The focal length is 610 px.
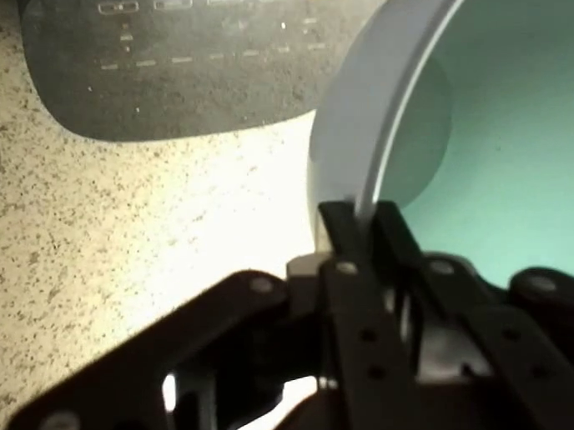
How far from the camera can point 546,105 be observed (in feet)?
0.821

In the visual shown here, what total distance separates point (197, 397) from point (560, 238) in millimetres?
202

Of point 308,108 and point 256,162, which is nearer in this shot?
point 308,108

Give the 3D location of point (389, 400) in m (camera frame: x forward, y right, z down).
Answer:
(0.085, 0.014, 0.025)

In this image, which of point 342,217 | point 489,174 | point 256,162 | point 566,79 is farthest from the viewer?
point 256,162

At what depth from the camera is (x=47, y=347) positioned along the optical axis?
1.797ft

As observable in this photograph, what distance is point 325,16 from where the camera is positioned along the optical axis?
41.6cm

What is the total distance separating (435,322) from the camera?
0.385 feet

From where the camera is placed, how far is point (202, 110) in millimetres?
515

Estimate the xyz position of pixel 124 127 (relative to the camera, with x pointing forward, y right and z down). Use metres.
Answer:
(0.509, -0.138, -0.075)

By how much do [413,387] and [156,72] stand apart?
0.383 m

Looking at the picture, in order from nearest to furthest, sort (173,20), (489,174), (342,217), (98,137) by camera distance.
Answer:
(342,217)
(489,174)
(173,20)
(98,137)

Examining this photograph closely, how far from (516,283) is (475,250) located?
0.147 meters

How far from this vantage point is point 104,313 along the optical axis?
0.563 meters

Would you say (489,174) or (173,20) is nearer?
(489,174)

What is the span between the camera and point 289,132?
0.627m

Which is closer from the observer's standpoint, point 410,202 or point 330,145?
point 330,145

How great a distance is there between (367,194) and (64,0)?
0.835ft

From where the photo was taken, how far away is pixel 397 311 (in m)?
0.140

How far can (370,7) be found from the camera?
0.418 meters

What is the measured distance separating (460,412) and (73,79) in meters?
0.385

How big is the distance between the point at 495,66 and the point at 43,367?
468 mm

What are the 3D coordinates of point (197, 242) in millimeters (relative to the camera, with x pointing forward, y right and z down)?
(591, -88, 26)
